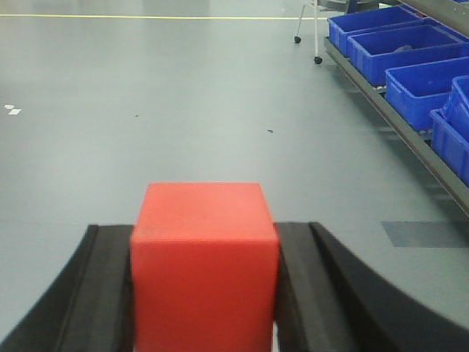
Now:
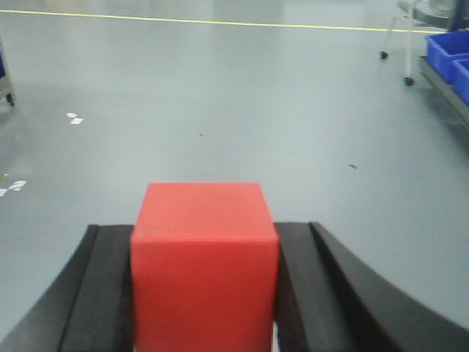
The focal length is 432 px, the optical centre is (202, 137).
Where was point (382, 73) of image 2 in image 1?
[296, 55]
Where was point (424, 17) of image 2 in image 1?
[326, 3]
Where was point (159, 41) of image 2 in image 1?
[91, 36]
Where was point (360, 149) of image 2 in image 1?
[279, 116]
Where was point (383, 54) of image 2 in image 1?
[297, 39]
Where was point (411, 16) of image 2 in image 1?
[316, 2]
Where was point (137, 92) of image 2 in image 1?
[75, 82]
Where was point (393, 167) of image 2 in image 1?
[305, 128]
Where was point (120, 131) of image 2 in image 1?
[62, 116]
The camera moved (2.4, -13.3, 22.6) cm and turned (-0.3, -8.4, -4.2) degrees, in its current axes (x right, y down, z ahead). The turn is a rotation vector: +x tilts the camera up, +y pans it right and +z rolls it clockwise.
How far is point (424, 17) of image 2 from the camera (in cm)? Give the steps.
Same point in image 1: (326, 3)
Lens distortion: small
With the camera's turn undone = (326, 3) rotated by (0.3, 8.4, 4.2) degrees = (409, 5)
Shift in x = 409 - 424 = -15 px
Pixels from centre = 409 - 202 = 207 px
Depth = (focal length · move right - pixels from centre · move ahead) / shift = (432 · 2.4 - 207 · 22.6) / (-15) = (1036.8 - 4678.2) / (-15) = -3641.4 / (-15) = 242.8 cm
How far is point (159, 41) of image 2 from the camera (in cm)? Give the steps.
Same point in image 1: (91, 36)
Lens distortion: small
With the camera's turn undone = (91, 36) rotated by (0.3, 8.4, 4.2) degrees = (164, 31)
Shift in y = 31 - 41 = -10 px
Pixels from centre = 31 - 137 = -106 px
Depth = (focal length · move down - pixels from centre · move ahead) / shift = (432 · (-13.3) - (-106) · 22.6) / (-10) = (-5745.6 - (-2395.6)) / (-10) = -3350 / (-10) = 335.0 cm
